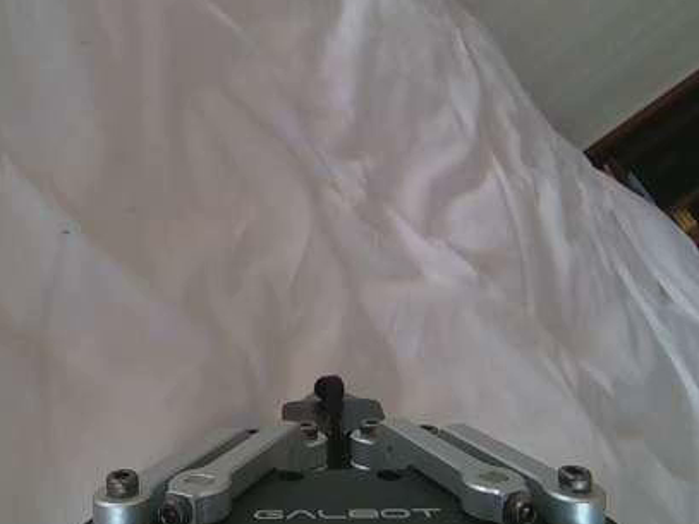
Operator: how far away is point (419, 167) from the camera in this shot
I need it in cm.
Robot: 53.0 centimetres
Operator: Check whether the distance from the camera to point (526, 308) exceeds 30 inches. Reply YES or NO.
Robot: NO
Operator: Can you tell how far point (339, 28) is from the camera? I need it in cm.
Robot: 55.7 centimetres
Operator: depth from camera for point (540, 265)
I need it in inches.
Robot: 23.3 inches
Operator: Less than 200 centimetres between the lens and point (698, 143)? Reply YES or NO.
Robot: NO
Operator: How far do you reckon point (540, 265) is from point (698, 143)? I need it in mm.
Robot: 3388 millimetres
